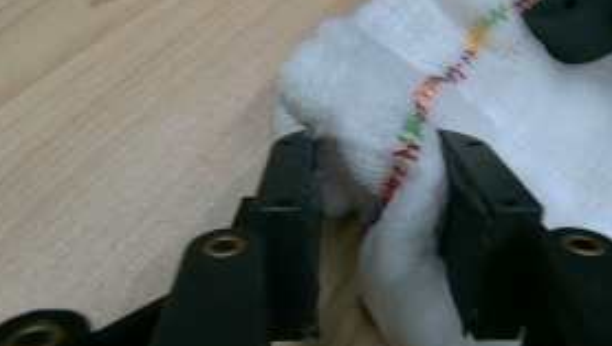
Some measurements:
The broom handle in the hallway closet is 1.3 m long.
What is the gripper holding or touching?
The gripper has a bunched white cloth with colourful stitching between its black jaws.
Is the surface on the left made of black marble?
No, it looks like pale wood.
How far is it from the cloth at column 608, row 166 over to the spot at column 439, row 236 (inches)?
Approx. 1.8 inches
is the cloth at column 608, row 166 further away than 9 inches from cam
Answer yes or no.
No
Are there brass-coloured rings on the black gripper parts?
Yes, there are.
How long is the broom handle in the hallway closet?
The broom handle is 1.3 m long.
